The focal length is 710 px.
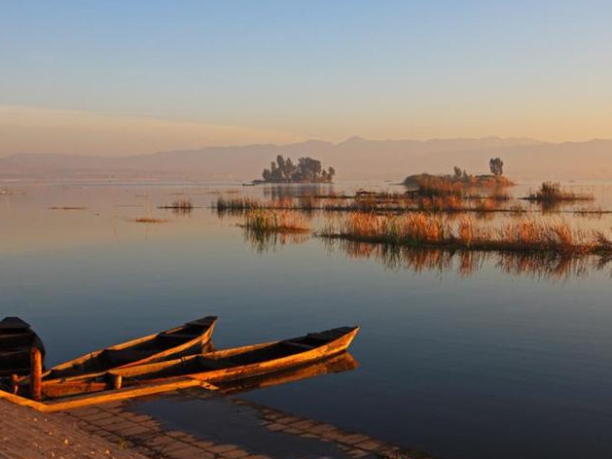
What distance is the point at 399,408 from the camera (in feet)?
44.9

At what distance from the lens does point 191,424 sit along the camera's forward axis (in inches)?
445

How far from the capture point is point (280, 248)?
3977 cm

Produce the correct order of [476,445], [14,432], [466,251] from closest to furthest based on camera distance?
[14,432] < [476,445] < [466,251]

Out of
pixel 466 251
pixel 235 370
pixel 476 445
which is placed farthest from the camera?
pixel 466 251

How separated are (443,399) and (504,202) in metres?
67.3

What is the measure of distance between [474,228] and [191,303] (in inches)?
1022

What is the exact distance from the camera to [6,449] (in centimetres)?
851

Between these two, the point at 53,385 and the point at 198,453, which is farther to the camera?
the point at 53,385

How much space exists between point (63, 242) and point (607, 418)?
3491 centimetres

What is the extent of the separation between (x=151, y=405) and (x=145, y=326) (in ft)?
27.4

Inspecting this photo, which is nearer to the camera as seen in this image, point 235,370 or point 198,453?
point 198,453

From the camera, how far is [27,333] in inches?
627

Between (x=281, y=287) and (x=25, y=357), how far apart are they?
44.4 ft

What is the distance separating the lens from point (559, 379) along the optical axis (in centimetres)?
1538

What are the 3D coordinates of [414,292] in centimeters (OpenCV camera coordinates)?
(403, 234, 2636)

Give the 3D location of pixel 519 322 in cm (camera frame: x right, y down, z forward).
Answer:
(641, 280, 2129)

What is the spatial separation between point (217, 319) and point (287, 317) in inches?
136

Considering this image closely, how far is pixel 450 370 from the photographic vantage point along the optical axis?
16.1 m

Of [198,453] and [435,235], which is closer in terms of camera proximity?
[198,453]

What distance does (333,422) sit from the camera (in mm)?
12854

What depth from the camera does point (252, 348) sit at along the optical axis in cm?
1624

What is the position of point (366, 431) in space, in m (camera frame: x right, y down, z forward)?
(1.07, 3.58, 12.51)
